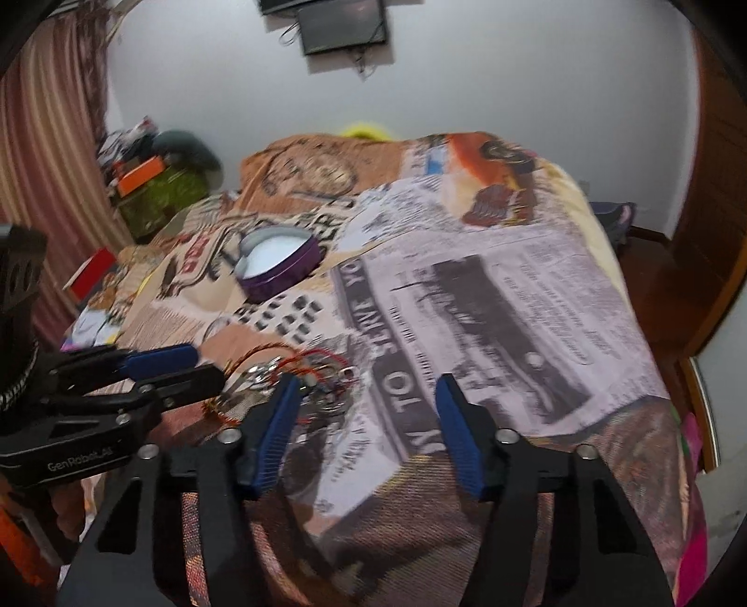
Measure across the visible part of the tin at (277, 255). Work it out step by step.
Real size ≈ 9.7 cm
Opposite edges: (236, 279), (315, 235)
Apparent size = √((315 − 236)² + (279 − 235)²) = 90 px
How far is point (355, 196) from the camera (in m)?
0.414
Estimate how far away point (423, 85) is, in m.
1.021
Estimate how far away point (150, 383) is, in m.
0.108
